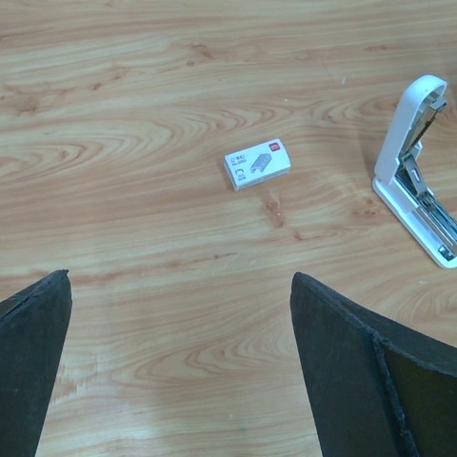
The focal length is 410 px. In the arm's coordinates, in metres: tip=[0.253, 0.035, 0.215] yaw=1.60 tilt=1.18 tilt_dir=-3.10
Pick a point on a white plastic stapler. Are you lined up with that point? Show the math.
White plastic stapler: pixel (404, 192)
Spot straight below the gripper: (181, 323)
Error right in the image ≈ 0.193 m
Error up in the image ≈ 0.111 m
Image right, in the arm's axes = (cos(yaw), sin(yaw)) = (cos(1.60), sin(1.60)) = (-0.029, 1.000)
Image up, in the arm's axes = (-sin(yaw), cos(yaw)) = (-1.000, -0.029)
Move = error right * image right + error up * image up = 0.193 * (-0.029, 1.000) + 0.111 * (-1.000, -0.029) = (-0.117, 0.190) m
New position = tip + move = (0.253, 0.035) + (-0.117, 0.190) = (0.136, 0.225) m
Length of the move = sqrt((-0.117)^2 + 0.190^2) = 0.223 m
Lined up (within 0.02 m)? 0.223 >= 0.02, so no
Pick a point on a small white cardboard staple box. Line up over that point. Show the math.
Small white cardboard staple box: pixel (255, 164)
Spot straight below the gripper: (181, 323)
Error right in the image ≈ 0.065 m
Error up in the image ≈ 0.139 m
Image right, in the arm's axes = (cos(yaw), sin(yaw)) = (cos(1.60), sin(1.60)) = (-0.029, 1.000)
Image up, in the arm's axes = (-sin(yaw), cos(yaw)) = (-1.000, -0.029)
Move = error right * image right + error up * image up = 0.065 * (-0.029, 1.000) + 0.139 * (-1.000, -0.029) = (-0.141, 0.061) m
New position = tip + move = (0.253, 0.035) + (-0.141, 0.061) = (0.112, 0.096) m
Length of the move = sqrt((-0.141)^2 + 0.061^2) = 0.154 m
Already lined up (within 0.02 m)? 0.154 >= 0.02, so no
